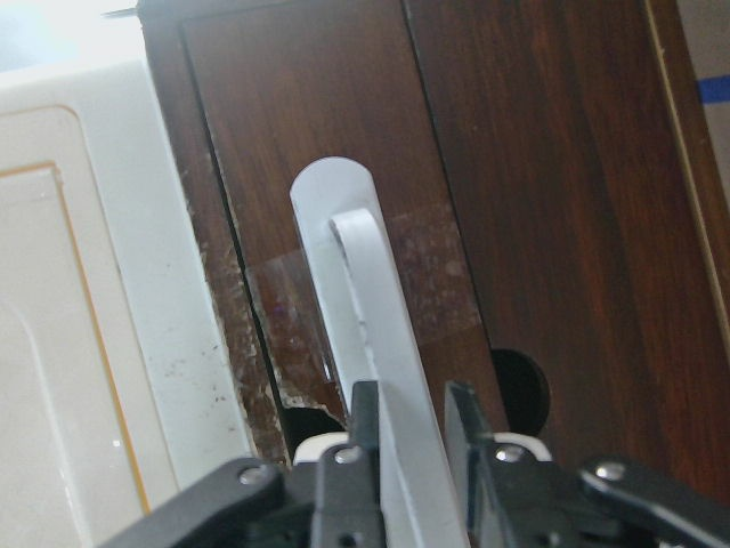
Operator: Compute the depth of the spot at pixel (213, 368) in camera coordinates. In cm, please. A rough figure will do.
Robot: 19 centimetres
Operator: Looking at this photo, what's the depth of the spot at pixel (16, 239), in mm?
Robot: 180 millimetres
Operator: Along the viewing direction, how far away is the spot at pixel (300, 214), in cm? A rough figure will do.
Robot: 18 centimetres
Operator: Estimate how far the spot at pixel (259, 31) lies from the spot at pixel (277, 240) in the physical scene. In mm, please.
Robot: 74 millimetres
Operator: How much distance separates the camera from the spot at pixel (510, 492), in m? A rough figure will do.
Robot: 0.10 metres
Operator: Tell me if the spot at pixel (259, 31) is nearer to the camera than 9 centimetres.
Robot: No
